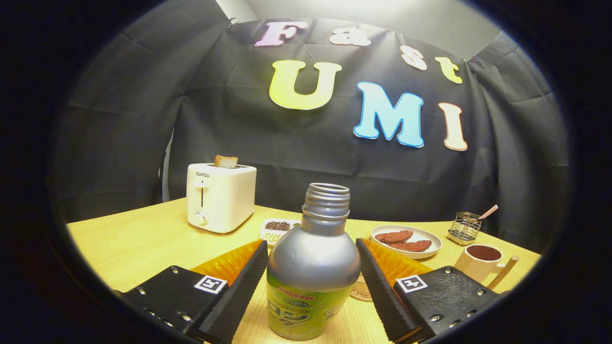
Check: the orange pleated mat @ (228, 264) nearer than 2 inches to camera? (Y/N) N
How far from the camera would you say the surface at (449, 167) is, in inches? 24.0 inches
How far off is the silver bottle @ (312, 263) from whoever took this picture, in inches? 3.7 inches
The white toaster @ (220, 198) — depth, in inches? 12.8 inches
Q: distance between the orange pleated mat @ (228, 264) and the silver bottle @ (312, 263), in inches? 2.3 inches
